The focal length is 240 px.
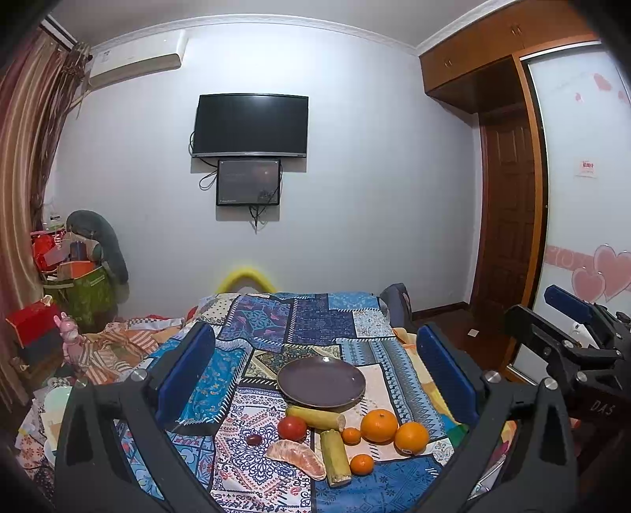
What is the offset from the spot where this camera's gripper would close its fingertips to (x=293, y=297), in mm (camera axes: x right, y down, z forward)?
(-85, 126, 781)

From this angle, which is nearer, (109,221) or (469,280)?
(109,221)

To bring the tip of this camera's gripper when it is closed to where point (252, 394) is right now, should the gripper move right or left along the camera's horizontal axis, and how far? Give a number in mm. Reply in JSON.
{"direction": "left", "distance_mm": 131}

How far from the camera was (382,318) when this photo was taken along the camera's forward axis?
0.791 m

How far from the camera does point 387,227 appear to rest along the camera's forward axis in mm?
1755

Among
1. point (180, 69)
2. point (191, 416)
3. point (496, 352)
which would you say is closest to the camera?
point (191, 416)

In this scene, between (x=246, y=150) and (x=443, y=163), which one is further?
(x=443, y=163)

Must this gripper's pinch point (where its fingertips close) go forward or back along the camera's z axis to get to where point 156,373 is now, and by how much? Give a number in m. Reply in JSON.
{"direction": "back", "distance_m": 0.063}

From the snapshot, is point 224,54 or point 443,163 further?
point 443,163

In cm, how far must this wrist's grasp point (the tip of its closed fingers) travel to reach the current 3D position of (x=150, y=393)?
9.2

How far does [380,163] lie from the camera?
5.407 ft

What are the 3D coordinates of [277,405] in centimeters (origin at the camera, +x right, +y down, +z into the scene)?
(-7.7, 29.8, 41.3)

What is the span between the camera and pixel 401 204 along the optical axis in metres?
1.751

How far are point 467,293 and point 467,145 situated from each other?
148.2 centimetres

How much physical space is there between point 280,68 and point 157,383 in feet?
6.091

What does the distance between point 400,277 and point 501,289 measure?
1002 millimetres

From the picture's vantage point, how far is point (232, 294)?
33.54 inches

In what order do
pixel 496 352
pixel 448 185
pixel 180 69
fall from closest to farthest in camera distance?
pixel 180 69 < pixel 496 352 < pixel 448 185

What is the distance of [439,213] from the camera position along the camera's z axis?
186.9cm

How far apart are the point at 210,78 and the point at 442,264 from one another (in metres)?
2.383

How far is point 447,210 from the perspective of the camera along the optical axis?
6.203 ft

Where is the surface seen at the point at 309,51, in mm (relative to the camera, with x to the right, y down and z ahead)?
(-48, -1506, 1335)

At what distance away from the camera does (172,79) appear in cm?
113.1

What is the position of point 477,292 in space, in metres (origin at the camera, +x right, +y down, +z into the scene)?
(1.586, 0.367, 1.996)

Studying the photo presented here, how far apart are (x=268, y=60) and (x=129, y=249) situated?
5.314 feet

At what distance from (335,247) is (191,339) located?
159.4 centimetres

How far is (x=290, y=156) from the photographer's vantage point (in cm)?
141.5
